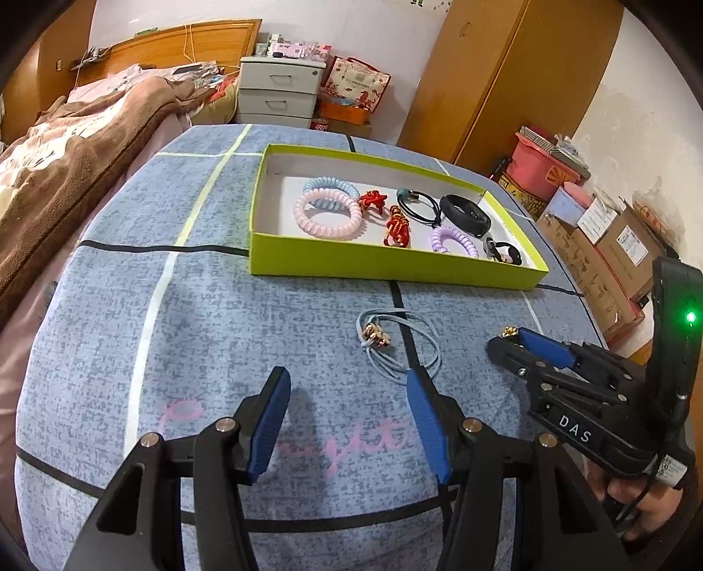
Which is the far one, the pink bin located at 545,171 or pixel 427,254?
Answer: pink bin located at 545,171
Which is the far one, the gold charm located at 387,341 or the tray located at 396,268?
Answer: tray
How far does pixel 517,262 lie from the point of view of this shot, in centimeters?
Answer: 24.1
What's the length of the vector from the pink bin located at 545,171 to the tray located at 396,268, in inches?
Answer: 43.0
